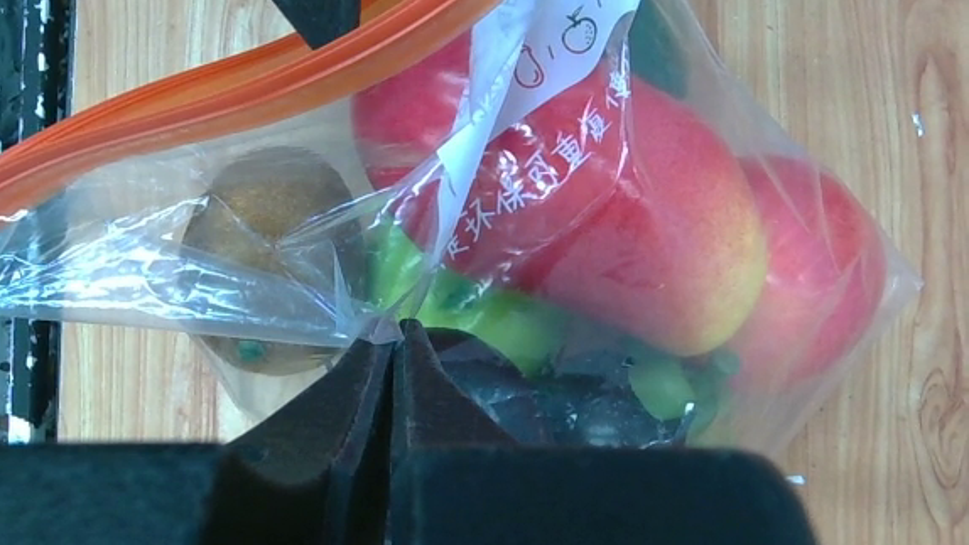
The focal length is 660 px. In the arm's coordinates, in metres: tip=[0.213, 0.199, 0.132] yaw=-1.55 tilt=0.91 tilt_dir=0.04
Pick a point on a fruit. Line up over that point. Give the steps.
Fruit: at (291, 189)
Going straight down, the gripper lands at: (414, 310)
Gap right in the picture ~ -0.025 m
Gap up in the picture ~ 0.034 m
Picture right, in the arm's axes = (cos(yaw), sin(yaw)) = (cos(-1.55), sin(-1.55)) = (0.021, -1.000)
Picture up, in the arm's axes = (-sin(yaw), cos(yaw)) = (1.000, 0.021)
Move = gap right * picture right + gap up * picture up = -0.025 * (0.021, -1.000) + 0.034 * (1.000, 0.021) = (0.033, 0.026) m
Goal = tip + move = (0.213, 0.199) + (0.033, 0.026) = (0.246, 0.225) m
Distance to move = sqrt(0.033**2 + 0.026**2) = 0.042 m
Lined up before the move (within 0.02 m)? 0.042 >= 0.02, so no
